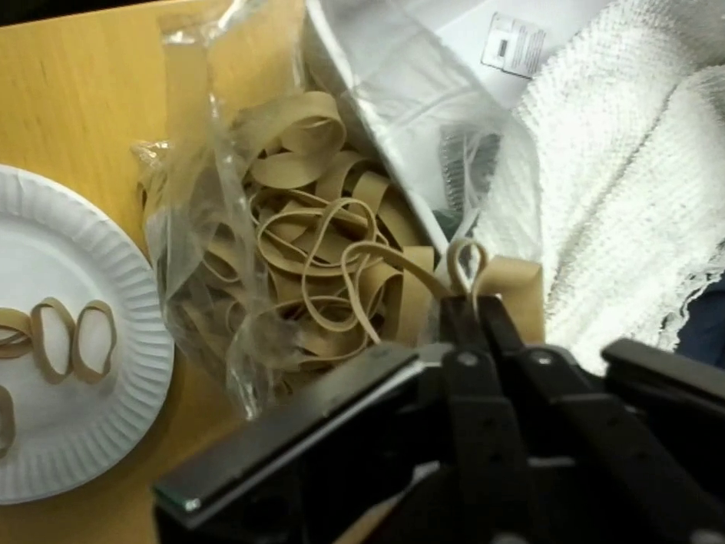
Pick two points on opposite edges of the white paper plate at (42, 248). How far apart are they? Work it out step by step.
Physical size ≈ 22.0 cm
Edge pixels: (30, 173), (30, 499)
Size in the image = 499 - 173 = 326 px
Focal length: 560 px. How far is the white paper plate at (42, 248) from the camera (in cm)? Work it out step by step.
Distance = focal length × physical size / size in the image = 560 × 22.0 / 326 = 37.8 cm
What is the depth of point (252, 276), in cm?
23.0
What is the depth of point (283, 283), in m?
0.233
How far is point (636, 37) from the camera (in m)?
0.313
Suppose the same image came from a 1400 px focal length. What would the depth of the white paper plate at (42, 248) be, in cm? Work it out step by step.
Distance = focal length × physical size / size in the image = 1400 × 22.0 / 326 = 94.5 cm
